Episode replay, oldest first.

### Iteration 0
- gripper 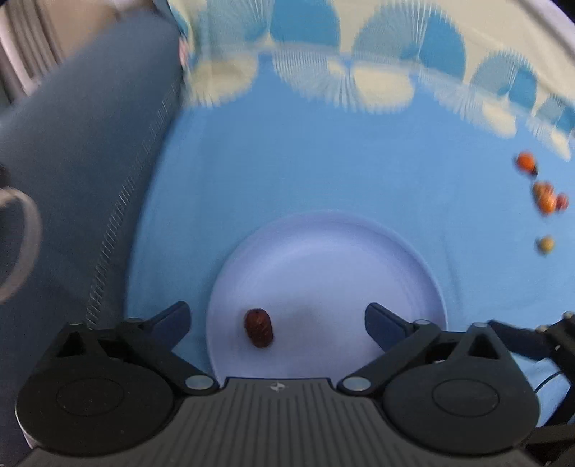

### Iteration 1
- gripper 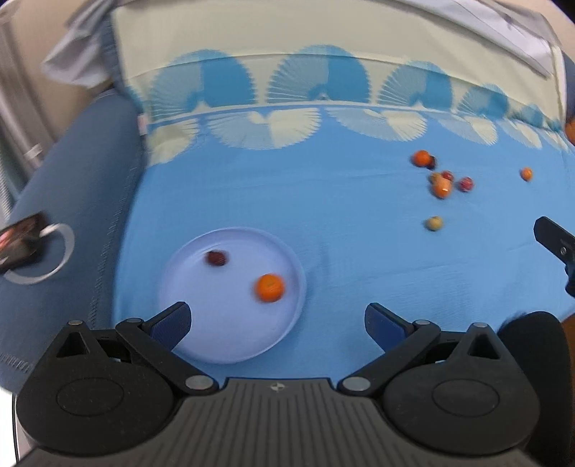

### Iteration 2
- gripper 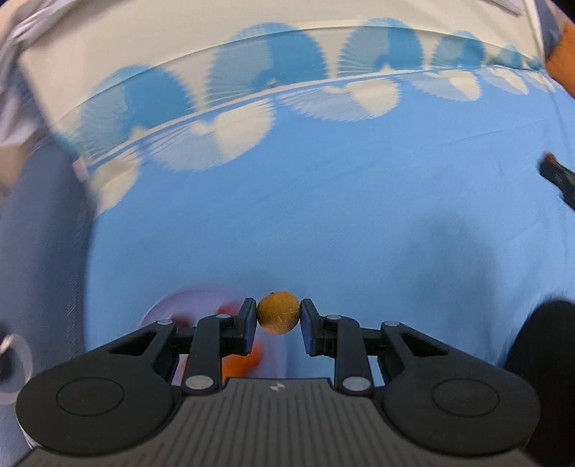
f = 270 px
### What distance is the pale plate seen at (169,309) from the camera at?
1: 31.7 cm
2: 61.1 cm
1

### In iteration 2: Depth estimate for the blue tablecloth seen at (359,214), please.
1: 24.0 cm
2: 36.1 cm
2

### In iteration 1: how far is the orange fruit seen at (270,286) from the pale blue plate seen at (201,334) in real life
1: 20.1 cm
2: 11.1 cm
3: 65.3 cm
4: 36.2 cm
2

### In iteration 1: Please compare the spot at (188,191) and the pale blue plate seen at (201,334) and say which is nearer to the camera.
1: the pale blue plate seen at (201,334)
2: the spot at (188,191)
1

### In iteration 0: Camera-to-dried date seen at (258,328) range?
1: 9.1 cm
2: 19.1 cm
2

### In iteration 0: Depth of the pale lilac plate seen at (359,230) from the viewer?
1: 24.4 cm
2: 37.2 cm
1

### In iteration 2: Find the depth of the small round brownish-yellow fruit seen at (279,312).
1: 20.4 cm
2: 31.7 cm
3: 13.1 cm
3

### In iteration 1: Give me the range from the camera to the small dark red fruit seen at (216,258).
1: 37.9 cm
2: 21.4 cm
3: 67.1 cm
1

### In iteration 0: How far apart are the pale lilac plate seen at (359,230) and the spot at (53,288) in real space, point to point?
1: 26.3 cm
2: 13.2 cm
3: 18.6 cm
1

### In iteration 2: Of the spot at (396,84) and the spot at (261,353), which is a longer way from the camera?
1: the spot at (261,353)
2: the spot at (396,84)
2

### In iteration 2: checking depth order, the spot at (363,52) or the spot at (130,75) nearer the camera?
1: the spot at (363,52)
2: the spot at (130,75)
2

